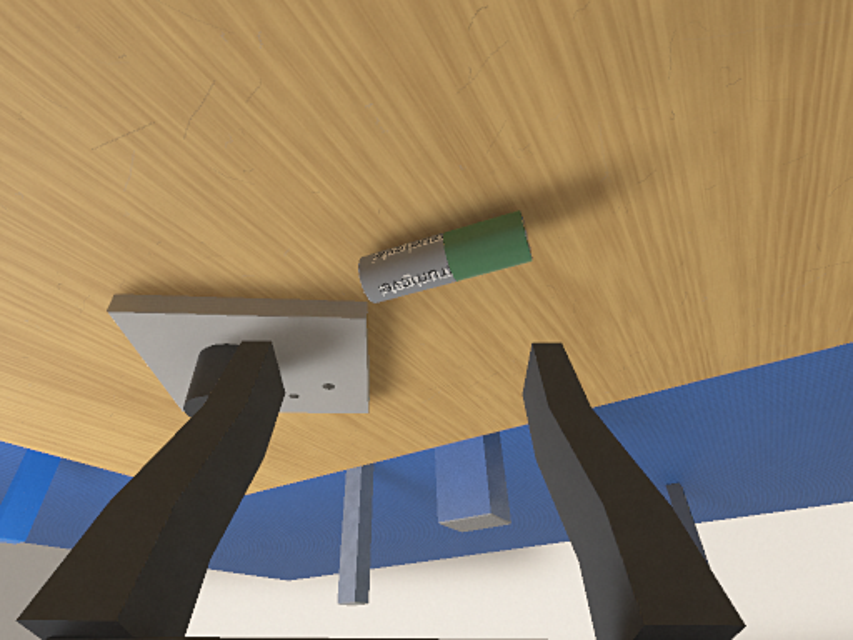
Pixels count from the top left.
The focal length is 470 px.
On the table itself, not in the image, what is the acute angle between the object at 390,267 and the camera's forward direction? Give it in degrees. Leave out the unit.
71
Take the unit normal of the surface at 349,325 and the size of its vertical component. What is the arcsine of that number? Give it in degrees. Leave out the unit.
88
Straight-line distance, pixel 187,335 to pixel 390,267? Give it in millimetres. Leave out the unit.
118
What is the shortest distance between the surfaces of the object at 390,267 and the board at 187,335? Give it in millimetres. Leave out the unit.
20
